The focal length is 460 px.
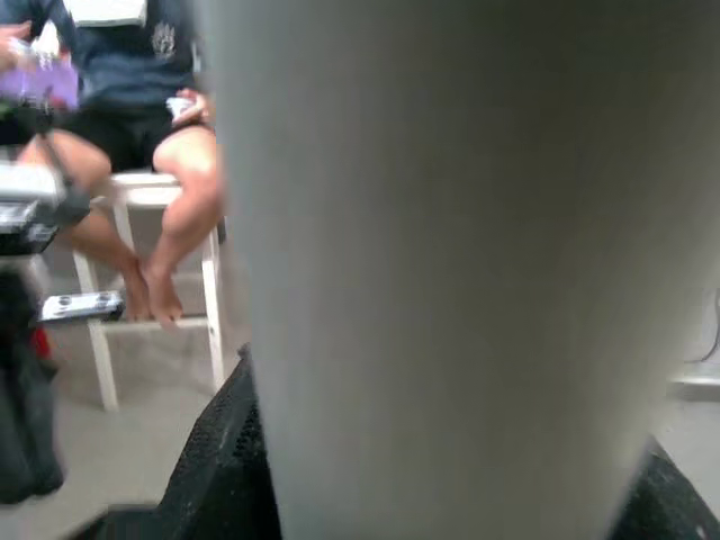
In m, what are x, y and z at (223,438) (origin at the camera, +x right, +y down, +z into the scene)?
(-0.021, 0.026, 0.069)

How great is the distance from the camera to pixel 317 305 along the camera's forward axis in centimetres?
6.0

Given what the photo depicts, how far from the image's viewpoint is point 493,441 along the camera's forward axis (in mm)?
61

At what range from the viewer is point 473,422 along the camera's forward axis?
0.06 meters

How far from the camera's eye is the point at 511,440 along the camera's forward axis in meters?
0.06

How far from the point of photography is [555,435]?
6.2cm

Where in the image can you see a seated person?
(124, 124)

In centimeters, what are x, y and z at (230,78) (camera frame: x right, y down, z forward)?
(-1.7, -2.4, 5.8)

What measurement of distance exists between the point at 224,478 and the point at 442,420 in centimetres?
3.2

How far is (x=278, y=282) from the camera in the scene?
0.06m

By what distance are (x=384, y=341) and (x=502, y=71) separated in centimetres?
3.5

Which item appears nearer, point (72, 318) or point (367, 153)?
point (367, 153)

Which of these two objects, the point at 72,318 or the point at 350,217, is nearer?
the point at 350,217

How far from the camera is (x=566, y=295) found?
5.6cm

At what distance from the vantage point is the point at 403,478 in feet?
0.21
